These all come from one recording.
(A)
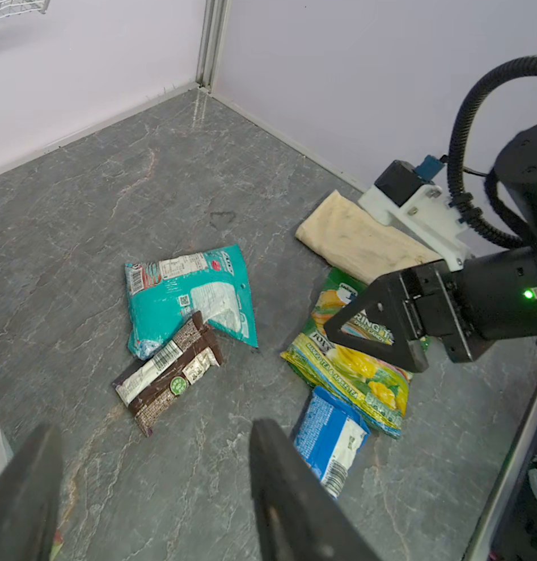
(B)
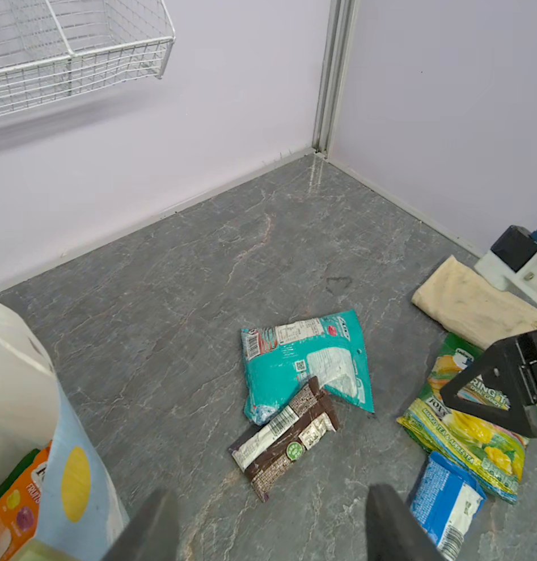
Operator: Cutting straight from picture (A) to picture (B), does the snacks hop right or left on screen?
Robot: right
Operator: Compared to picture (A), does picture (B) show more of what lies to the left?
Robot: yes
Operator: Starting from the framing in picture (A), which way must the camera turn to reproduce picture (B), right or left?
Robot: left
